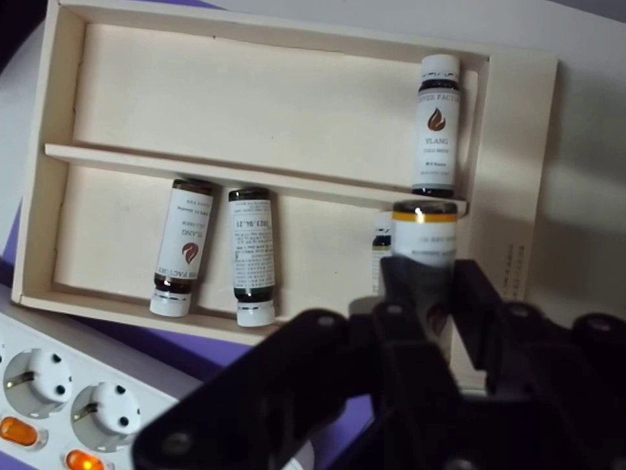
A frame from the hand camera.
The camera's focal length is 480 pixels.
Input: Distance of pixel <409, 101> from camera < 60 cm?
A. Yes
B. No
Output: A
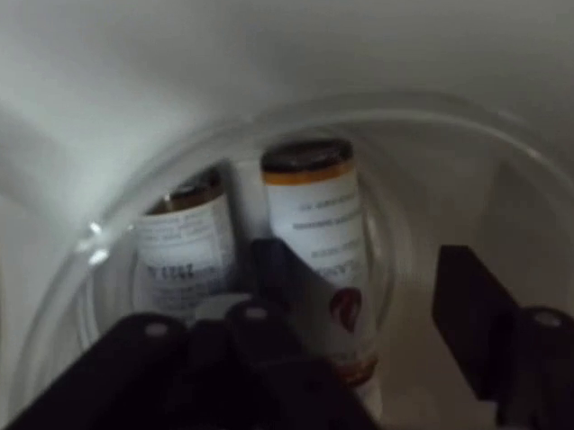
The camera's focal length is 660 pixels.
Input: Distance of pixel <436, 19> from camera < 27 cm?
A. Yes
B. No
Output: A
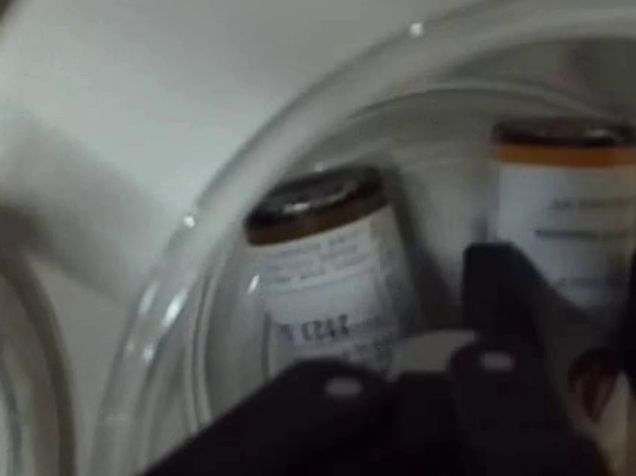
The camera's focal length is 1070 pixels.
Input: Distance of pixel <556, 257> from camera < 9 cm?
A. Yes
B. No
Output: B
